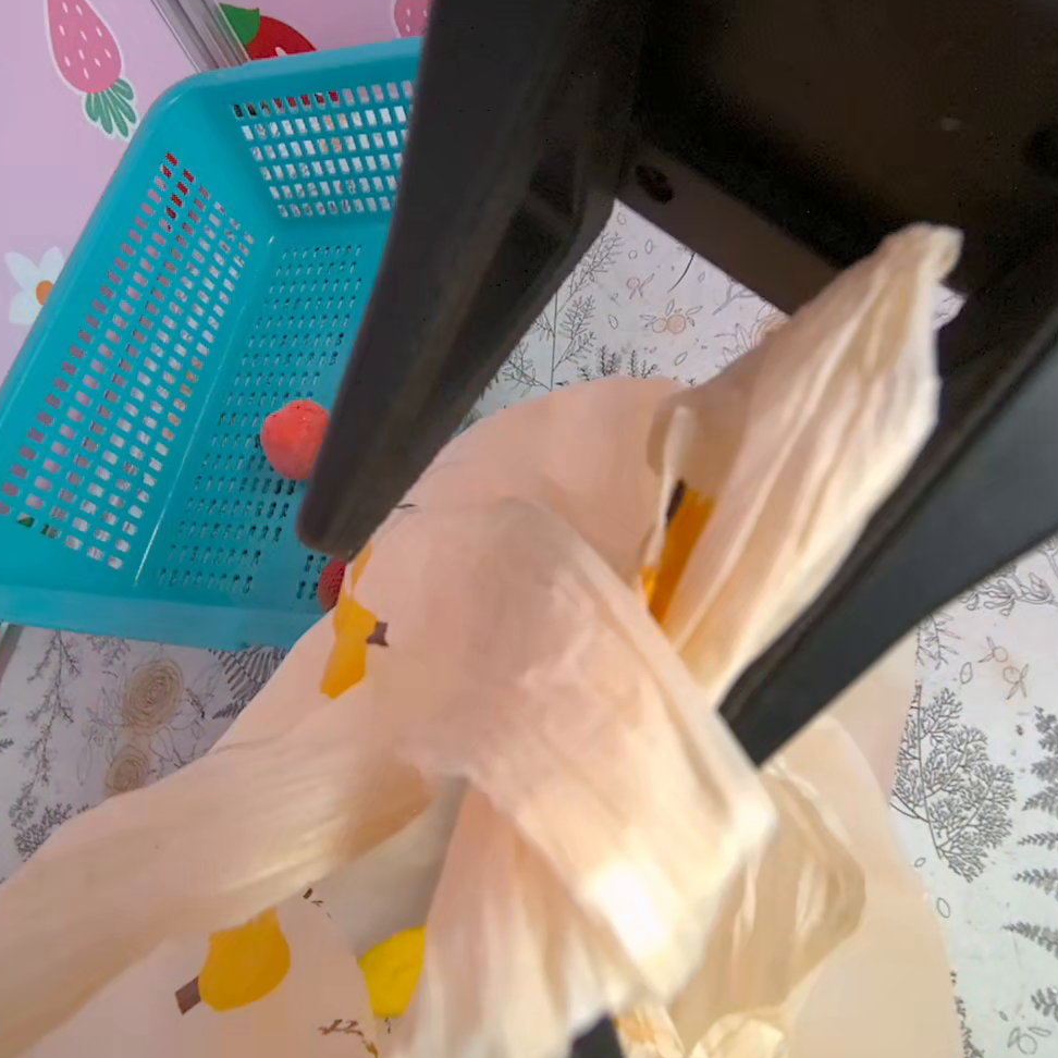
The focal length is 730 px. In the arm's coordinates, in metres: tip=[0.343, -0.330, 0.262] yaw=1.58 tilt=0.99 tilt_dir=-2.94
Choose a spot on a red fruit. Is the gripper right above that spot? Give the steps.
Red fruit: at (294, 431)
Spot straight below the gripper: (529, 926)
Offset right in the image ≈ -0.201 m
Offset up in the image ≈ 0.239 m
Image right, in the arm's axes = (cos(yaw), sin(yaw)) = (cos(1.58), sin(1.58)) = (-0.009, 1.000)
Image up, in the arm's axes = (-sin(yaw), cos(yaw)) = (-1.000, -0.009)
Move = offset right × image right + offset up × image up = -0.201 × (-0.009, 1.000) + 0.239 × (-1.000, -0.009) = (-0.237, -0.203) m
Goal = tip + move = (0.343, -0.330) + (-0.237, -0.203) = (0.106, -0.533) m
Length of the move = √((-0.237)² + (-0.203)²) = 0.312 m
Lined up (within 0.02 m)? 0.312 ≥ 0.02, so no
